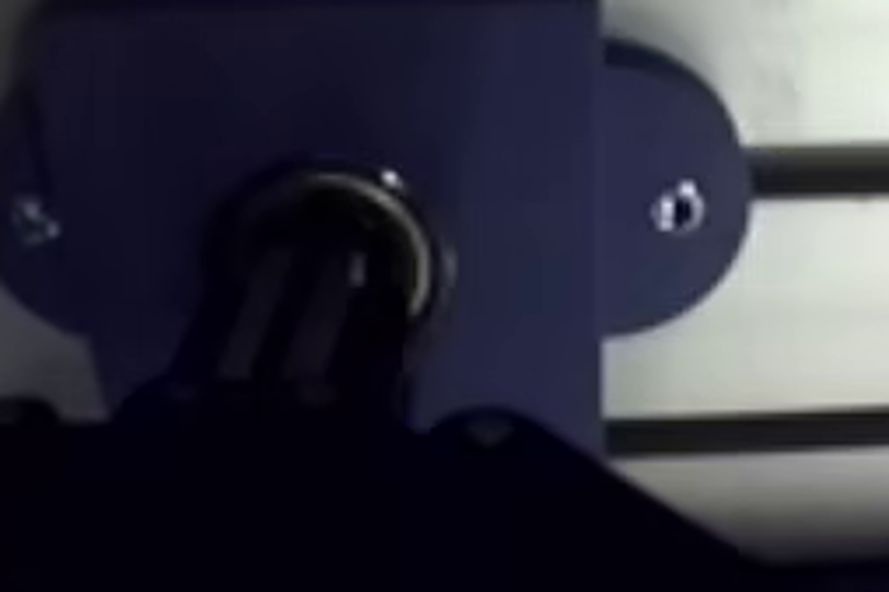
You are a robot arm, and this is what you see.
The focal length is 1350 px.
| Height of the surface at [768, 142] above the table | 0 centimeters. |
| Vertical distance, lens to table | 18 centimeters. |
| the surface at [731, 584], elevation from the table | 10 centimeters. |
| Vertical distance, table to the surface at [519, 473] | 8 centimeters. |
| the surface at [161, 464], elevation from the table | 9 centimeters. |
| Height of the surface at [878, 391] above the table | 0 centimeters. |
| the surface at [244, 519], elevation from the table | 10 centimeters. |
